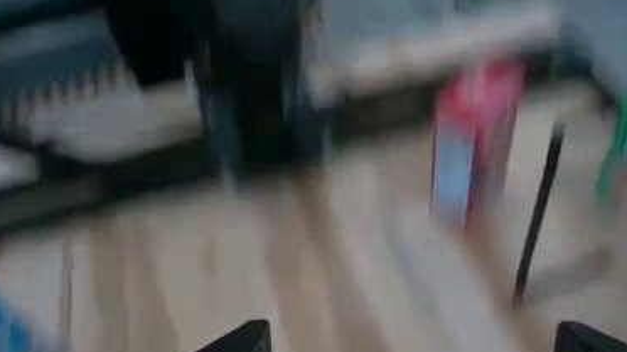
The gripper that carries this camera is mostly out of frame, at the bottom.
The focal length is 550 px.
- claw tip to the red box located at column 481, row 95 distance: 37.0 cm
